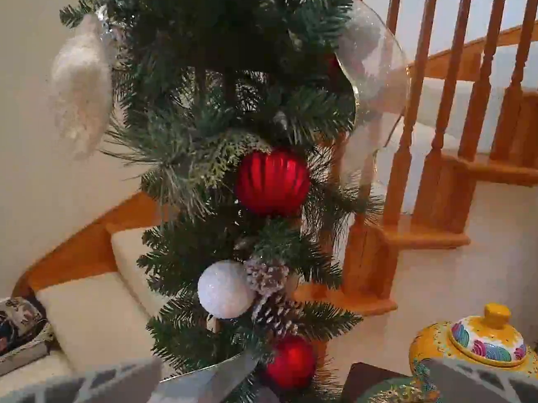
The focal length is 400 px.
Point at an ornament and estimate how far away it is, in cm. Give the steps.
Location: (224, 291)
Opposite edges: (214, 263), (234, 317)
Size in the image = sqrt((234 - 214)**2 + (317 - 263)**2) = 58 px
True size ~ 6.8 cm
Depth = focal length * true size / size in the image = 400 * 6.8 / 58 = 46.9 cm
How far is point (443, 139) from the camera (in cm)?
99.8
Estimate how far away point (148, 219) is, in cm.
191.0
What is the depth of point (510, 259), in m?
1.047
